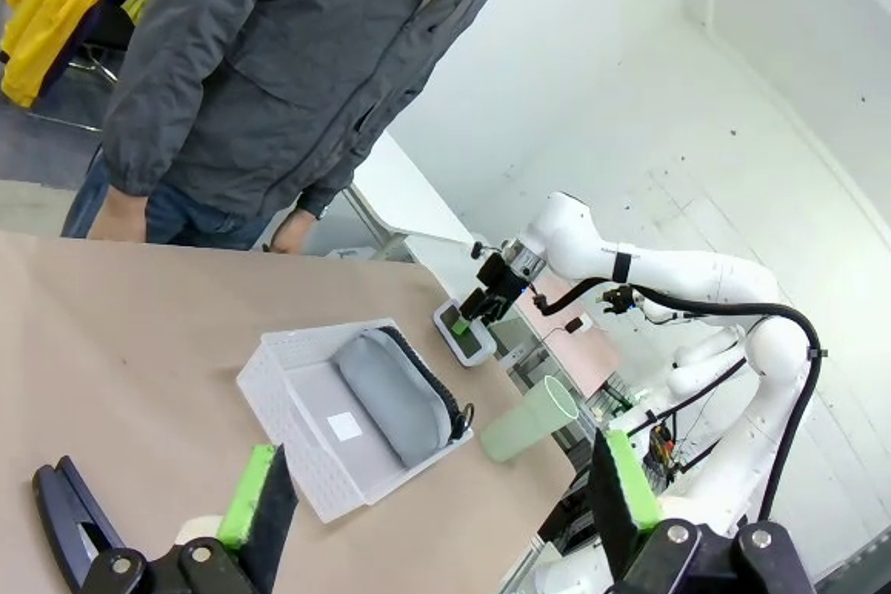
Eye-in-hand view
1. Work out which of the black stapler at pixel column 68, row 519 and the pale-green cup at pixel column 528, row 419 is closer to the camera.
The black stapler.
2. What is the true 3D distance from the small white box at pixel column 462, row 333 to the black stapler at pixel column 68, row 519?
Roughly 0.835 metres.
3. What's the minimum gripper opening that fits around the grey pencil case at pixel column 393, row 396?
Roughly 0.099 metres.
4. Where along the depth axis is the small white box at pixel column 462, row 333, counting from the camera?
Roughly 1.087 metres.
